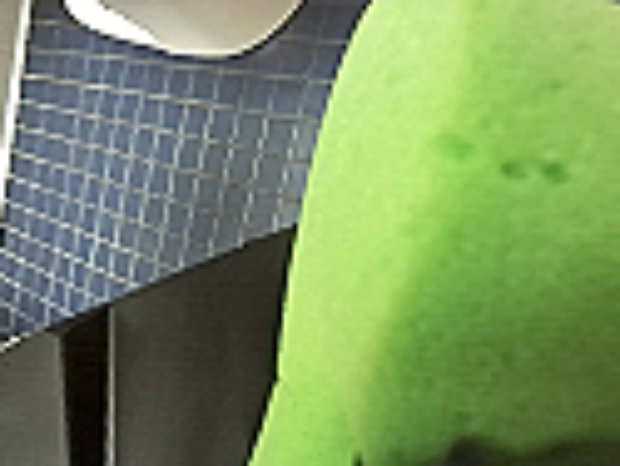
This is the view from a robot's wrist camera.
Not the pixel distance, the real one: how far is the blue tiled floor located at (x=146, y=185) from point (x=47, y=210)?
27.8 centimeters

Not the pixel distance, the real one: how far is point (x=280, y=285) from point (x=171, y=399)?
16.7 centimeters

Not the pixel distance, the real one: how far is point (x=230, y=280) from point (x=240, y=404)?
9.5 centimeters

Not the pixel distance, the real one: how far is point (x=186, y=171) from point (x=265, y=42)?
22.5 centimeters

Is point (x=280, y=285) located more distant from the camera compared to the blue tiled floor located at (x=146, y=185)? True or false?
false

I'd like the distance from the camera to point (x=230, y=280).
29.7 centimeters

